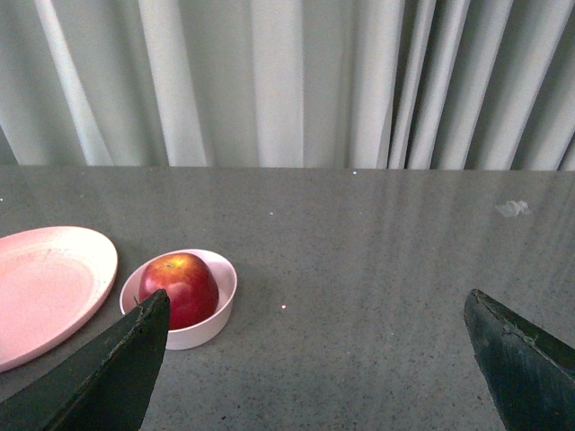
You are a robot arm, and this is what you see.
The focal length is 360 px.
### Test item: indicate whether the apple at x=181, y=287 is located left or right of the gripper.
Going by the photo, left.

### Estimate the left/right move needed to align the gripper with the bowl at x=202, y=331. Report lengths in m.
Probably 0.091 metres left.

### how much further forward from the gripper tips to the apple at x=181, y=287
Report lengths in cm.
18.9 centimetres ahead.

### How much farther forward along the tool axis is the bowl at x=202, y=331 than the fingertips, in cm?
Around 16.9 centimetres to go.

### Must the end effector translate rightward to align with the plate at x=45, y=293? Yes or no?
No

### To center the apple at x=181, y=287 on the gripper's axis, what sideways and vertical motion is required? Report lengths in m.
To center the apple at x=181, y=287 on the tool axis, the gripper moves 0.111 metres left and 0.159 metres down.

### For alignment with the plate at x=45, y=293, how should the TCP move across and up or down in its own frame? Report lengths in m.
Move the gripper 0.299 metres left and 0.219 metres down.

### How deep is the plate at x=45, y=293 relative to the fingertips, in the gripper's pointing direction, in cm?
The plate at x=45, y=293 is 24.7 centimetres ahead.

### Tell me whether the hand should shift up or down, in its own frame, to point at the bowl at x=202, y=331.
In the gripper frame, the vertical direction toward the bowl at x=202, y=331 is down.

